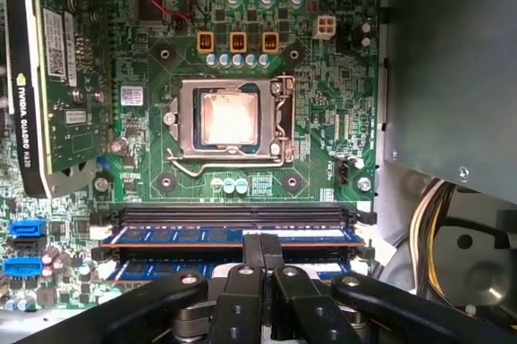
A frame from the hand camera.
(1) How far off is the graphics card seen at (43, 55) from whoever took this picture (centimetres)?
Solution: Roughly 13.4 centimetres.
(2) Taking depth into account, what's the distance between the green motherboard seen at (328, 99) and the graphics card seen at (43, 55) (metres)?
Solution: Approximately 0.149 metres.
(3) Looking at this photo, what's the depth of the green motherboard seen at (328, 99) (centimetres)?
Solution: Close to 20.9 centimetres.
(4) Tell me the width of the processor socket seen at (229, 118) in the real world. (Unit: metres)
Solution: Probably around 0.051 metres.
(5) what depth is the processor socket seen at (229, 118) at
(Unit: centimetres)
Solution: 20.4 centimetres from the camera.
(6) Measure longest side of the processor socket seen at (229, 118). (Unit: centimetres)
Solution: around 7.3 centimetres
